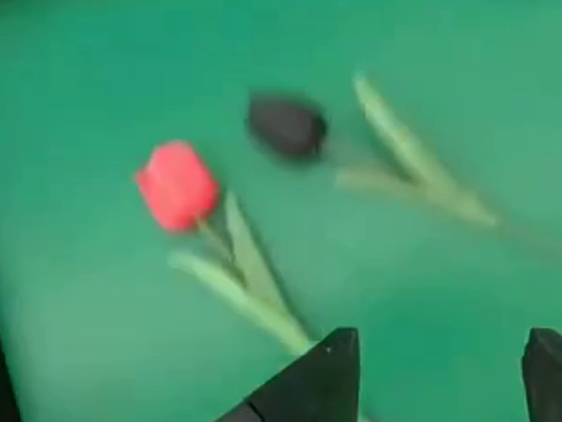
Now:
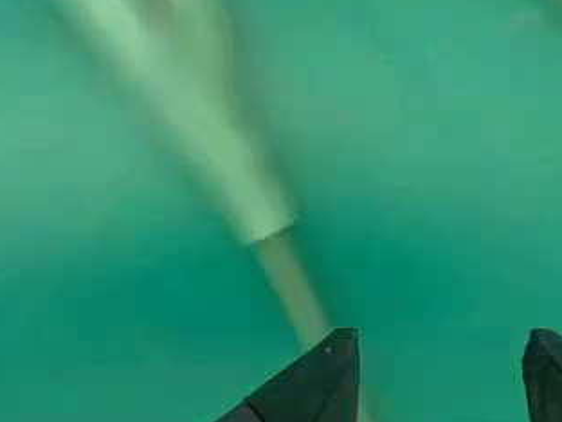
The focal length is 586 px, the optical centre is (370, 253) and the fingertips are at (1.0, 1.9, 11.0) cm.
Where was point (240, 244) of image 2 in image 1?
[283, 351]
